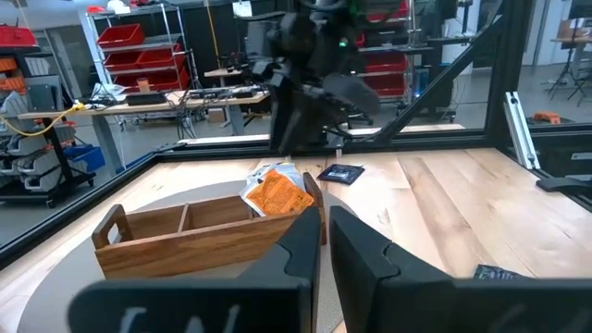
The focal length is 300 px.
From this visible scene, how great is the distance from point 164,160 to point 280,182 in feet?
1.412

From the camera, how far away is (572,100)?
10.479 feet

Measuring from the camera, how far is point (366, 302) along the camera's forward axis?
67 mm

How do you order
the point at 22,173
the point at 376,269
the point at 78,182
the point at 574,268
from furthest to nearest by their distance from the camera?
the point at 78,182 → the point at 22,173 → the point at 574,268 → the point at 376,269

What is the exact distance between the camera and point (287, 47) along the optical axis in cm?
29.0

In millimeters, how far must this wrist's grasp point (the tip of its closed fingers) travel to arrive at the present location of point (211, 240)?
240

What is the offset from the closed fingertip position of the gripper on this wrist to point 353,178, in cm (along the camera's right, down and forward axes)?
(8.4, -0.4, 40.3)

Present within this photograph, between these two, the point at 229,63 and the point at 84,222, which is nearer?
the point at 84,222

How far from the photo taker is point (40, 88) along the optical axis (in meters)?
2.096

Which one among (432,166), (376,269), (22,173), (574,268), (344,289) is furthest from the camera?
(22,173)

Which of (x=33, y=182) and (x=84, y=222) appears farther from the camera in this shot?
(x=33, y=182)

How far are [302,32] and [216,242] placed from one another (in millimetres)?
233

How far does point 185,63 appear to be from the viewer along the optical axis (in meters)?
4.418

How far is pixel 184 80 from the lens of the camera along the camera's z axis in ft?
14.341

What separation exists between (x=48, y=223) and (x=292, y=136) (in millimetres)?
385

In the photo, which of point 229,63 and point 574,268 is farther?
point 229,63

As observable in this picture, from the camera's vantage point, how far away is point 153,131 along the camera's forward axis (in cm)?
382.8

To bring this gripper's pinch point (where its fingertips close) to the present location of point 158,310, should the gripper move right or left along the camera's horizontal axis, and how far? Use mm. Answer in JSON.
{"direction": "left", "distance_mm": 27}

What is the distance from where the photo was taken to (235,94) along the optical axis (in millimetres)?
1965

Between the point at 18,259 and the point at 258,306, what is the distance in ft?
1.653

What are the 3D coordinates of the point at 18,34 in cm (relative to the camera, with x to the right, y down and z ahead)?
(-200.3, -96.2, 212.7)

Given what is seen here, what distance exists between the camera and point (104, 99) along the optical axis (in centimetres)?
219.9

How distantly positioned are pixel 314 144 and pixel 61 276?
0.461m

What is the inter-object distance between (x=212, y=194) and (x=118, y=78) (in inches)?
194.96

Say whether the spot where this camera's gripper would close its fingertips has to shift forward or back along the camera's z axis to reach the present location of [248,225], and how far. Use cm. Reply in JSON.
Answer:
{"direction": "forward", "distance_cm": 21.3}

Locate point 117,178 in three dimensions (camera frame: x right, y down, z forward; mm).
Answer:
(-345, 18, 566)

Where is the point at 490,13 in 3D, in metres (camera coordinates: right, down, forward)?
(0.339, -0.275, 0.523)
